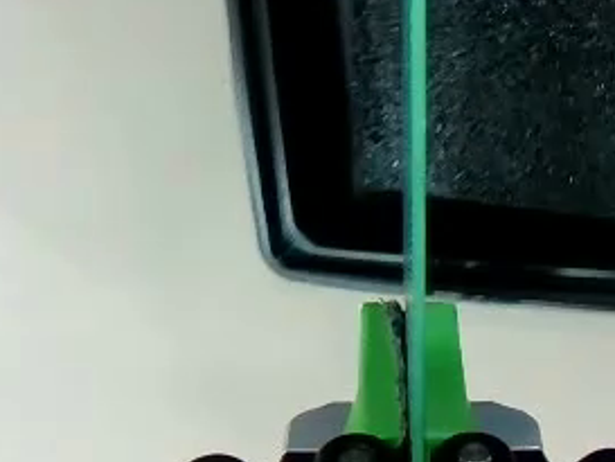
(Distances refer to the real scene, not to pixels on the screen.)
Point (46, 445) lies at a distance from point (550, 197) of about twenty-six centimetres.
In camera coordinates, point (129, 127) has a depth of twenty-five centimetres.
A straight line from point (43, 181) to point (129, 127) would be five centimetres long.
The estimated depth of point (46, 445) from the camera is thirty-four centimetres.
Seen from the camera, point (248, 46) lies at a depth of eighteen centimetres.
